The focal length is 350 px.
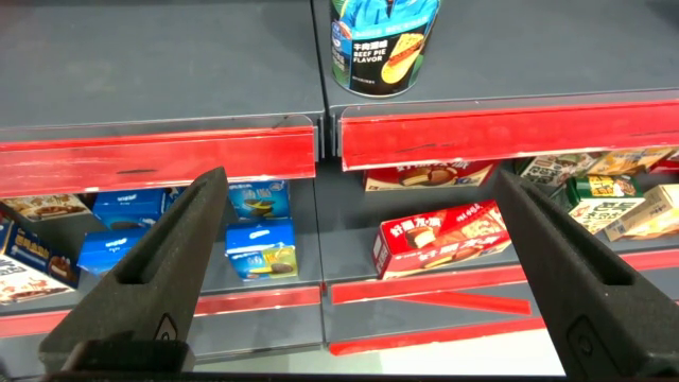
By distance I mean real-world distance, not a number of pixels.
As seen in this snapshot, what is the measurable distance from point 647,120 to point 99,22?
1.468 feet

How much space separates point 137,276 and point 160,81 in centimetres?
21.7

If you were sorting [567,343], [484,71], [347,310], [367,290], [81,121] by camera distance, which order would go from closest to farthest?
[567,343] < [81,121] < [484,71] < [367,290] < [347,310]

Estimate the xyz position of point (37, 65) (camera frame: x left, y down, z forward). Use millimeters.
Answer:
(225, -93, 257)

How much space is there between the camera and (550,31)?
11.55 inches

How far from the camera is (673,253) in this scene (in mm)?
637

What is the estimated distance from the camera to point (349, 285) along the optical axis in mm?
596

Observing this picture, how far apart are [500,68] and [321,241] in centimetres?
43.7

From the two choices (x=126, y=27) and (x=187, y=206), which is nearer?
(x=187, y=206)

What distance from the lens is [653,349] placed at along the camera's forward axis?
0.210 feet

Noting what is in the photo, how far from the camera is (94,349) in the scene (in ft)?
0.20

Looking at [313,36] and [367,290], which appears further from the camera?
[367,290]

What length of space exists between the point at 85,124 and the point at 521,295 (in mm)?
1037

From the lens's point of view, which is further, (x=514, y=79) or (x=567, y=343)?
(x=514, y=79)

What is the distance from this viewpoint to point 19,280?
49.5 cm

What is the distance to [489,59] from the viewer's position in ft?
0.89

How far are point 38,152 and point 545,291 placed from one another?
291mm

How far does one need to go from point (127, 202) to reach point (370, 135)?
0.43m

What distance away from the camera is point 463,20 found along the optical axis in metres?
0.30

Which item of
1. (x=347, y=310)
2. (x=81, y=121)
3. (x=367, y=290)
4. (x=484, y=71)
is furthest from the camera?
(x=347, y=310)

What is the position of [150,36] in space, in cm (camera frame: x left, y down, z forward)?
(15.3, -12.5, 28.0)

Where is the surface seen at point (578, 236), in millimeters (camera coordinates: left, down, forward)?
(-64, 12, 91)

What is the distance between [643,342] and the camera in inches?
2.57
